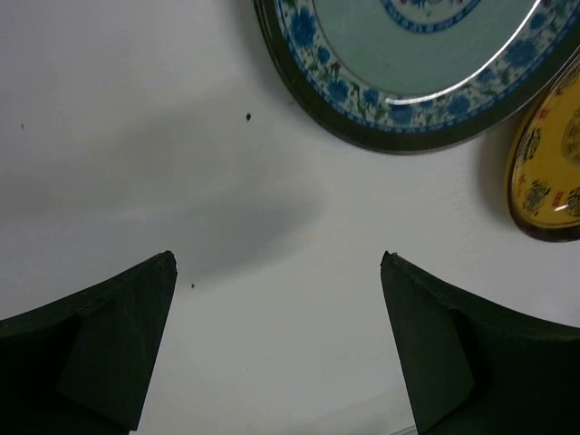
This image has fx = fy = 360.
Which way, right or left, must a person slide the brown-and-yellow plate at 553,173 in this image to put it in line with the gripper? left
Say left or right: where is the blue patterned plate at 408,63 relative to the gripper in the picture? right
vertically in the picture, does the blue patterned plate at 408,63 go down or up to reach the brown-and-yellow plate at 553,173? down
